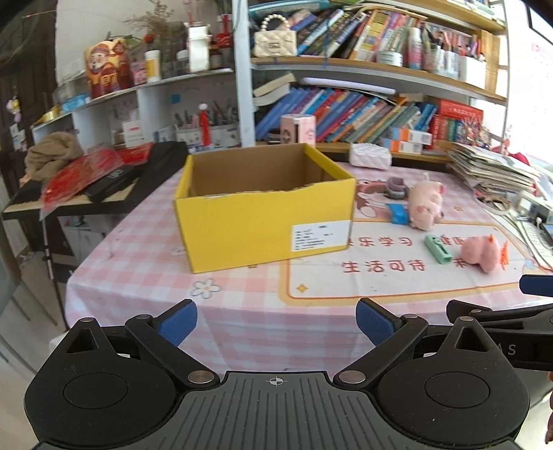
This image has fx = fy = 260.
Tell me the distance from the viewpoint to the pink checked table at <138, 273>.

About 34.9 centimeters.

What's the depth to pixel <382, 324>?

About 10.5 centimeters.

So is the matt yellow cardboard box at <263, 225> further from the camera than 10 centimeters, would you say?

Yep.

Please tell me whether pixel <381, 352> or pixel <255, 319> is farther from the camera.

Pixel <255, 319>.

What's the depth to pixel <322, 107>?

About 74.6 centimeters.

